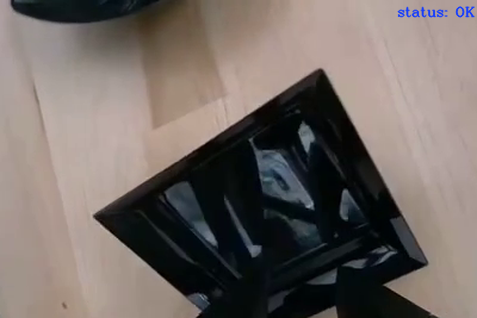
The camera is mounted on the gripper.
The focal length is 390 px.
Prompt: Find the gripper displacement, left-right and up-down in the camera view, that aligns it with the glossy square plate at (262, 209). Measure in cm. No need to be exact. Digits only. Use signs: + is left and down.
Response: (1, -2)

